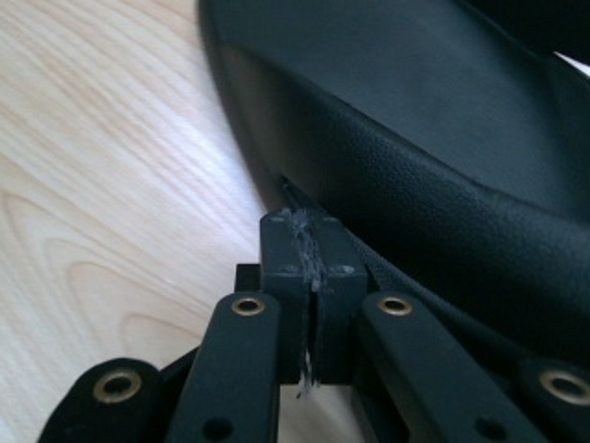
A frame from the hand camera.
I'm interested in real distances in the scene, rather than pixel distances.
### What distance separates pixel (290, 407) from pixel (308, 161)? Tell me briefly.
About 0.071 metres.

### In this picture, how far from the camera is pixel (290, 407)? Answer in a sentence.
The depth is 0.115 metres.

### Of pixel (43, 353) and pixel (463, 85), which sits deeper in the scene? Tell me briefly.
Pixel (463, 85), by depth.

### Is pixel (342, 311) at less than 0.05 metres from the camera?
no

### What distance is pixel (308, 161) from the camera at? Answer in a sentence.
That's 0.117 metres.

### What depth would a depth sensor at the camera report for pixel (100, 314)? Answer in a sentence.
The camera is 0.129 metres from pixel (100, 314).

